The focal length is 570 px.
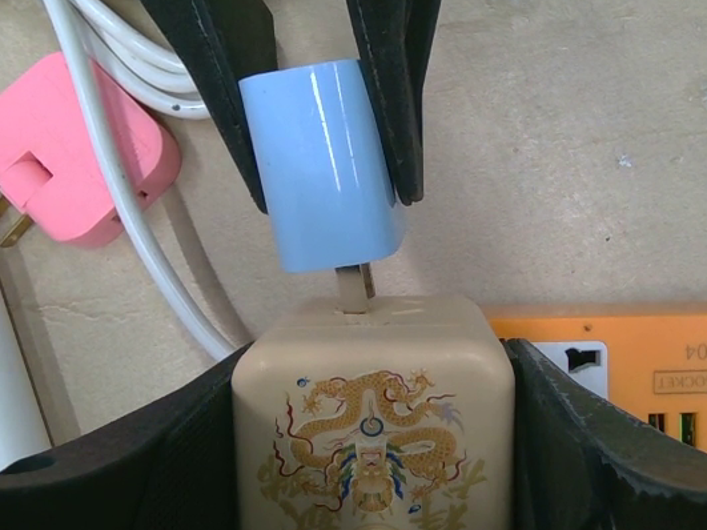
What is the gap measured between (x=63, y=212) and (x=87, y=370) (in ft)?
0.190

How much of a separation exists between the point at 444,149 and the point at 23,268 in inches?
6.54

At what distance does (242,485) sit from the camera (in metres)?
0.115

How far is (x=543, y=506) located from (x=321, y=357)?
52 mm

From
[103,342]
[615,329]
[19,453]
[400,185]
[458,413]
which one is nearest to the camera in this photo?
[458,413]

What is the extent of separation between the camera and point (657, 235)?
0.666 ft

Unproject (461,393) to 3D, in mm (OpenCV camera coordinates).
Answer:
(21, 25, 108)

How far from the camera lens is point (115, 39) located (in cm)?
23.2

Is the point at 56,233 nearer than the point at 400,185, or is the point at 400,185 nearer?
the point at 400,185

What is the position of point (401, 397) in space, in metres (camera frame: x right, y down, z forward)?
(0.009, 0.025, 0.110)

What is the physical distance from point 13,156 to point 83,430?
103mm

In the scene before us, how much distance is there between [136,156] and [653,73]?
20.1 centimetres

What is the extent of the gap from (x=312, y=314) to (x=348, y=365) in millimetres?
30

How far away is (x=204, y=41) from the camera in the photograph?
116 millimetres

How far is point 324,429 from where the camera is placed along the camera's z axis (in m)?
0.112

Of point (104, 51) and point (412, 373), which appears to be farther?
point (104, 51)

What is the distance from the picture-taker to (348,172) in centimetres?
11.7

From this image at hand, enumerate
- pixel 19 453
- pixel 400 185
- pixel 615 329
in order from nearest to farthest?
pixel 400 185 < pixel 615 329 < pixel 19 453

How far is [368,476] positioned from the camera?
0.366ft

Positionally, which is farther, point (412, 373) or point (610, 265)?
point (610, 265)

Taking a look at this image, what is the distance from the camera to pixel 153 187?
0.222 metres

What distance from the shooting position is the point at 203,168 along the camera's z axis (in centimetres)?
23.0

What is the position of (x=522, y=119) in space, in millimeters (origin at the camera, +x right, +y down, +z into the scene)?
(66, -57, 217)
